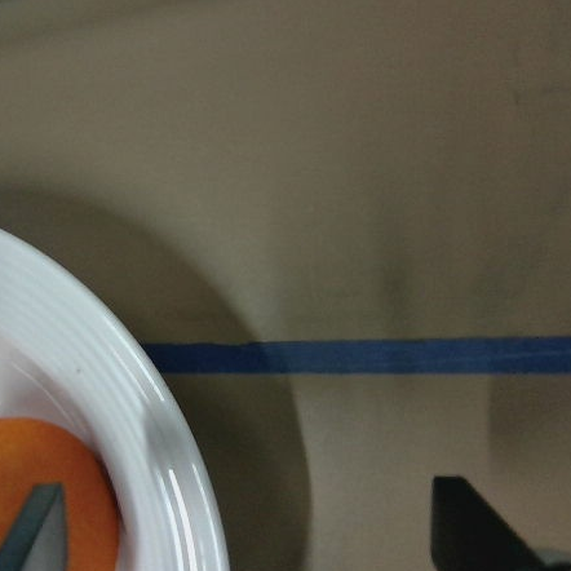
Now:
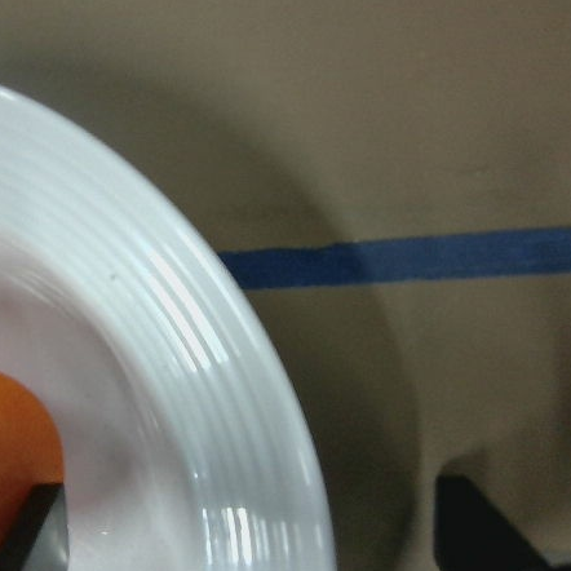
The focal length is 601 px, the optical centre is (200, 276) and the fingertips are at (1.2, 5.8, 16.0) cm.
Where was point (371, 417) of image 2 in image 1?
[276, 470]
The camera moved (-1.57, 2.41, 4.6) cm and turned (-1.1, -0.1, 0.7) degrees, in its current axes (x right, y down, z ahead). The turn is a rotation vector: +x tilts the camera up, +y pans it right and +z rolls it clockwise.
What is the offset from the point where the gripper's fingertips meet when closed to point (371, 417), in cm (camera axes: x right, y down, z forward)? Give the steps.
Match in image 1: (276, 470)
Lens distortion: small
Without the rotation = (276, 470) rotated by (1.1, 0.1, -0.7) degrees = (279, 456)
Shift in x = 279 − 371 = -92 px
Pixels from centre = 279 − 200 = 79 px
Depth = (focal length × move right − pixels from centre × move ahead) ÷ shift = (601 × (-1.57) − 79 × 4.6) ÷ (-92) = (-943.57 − 363.4) ÷ (-92) = -1306.97 ÷ (-92) = 14.2 cm
Right of the camera = (x − centre x) × depth ÷ focal length = (371 − 200) × 14.2 ÷ 601 = 4.0 cm
Down from the camera = (y − centre y) × depth ÷ focal length = (417 − 276) × 14.2 ÷ 601 = 3.3 cm
Offset = (right, down, depth) − fingertips = (4.0, 3.3, 14.2) − (1.2, 5.8, 16.0) = (2.8, -2.5, -1.8) cm
Would the fingertips close on that exact spot? no
